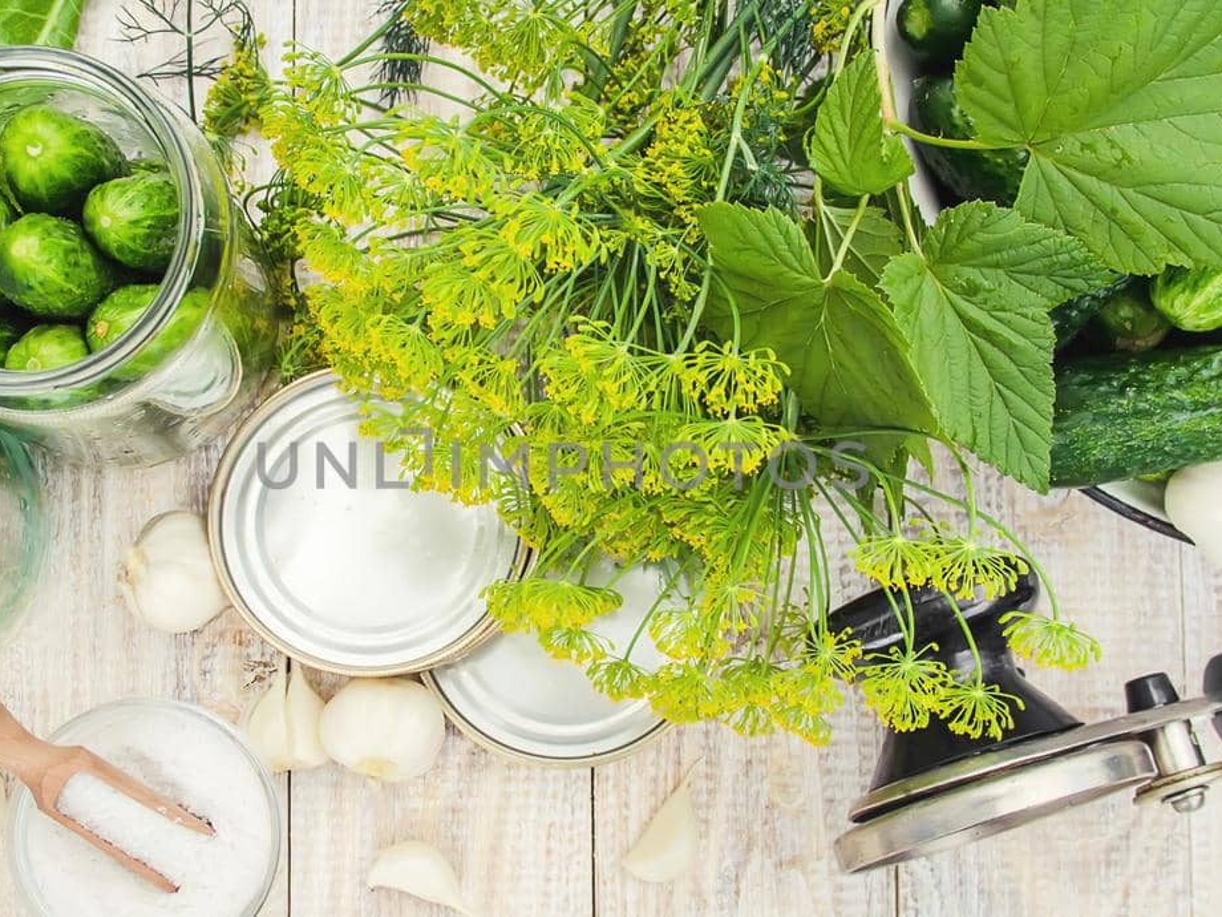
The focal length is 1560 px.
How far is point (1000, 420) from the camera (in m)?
0.346
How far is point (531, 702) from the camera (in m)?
0.489
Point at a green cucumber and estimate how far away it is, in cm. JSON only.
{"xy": [1216, 403], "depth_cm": 39.9}
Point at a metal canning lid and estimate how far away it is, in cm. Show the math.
Position in the image: (346, 544)
Opposite edges: (227, 445), (473, 645)
Size in pixels = sqrt((473 - 227)^2 + (645 - 445)^2) = 317 px
Actual size ≈ 9.9 cm
Distance from the camera = focal length * actual size / size in pixels = 1560 * 9.9 / 317 = 48.7 cm
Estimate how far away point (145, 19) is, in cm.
49.0
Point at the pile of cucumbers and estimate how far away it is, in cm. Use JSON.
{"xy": [48, 245], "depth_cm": 38.3}
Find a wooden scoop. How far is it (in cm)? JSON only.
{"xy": [57, 771], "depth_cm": 44.3}
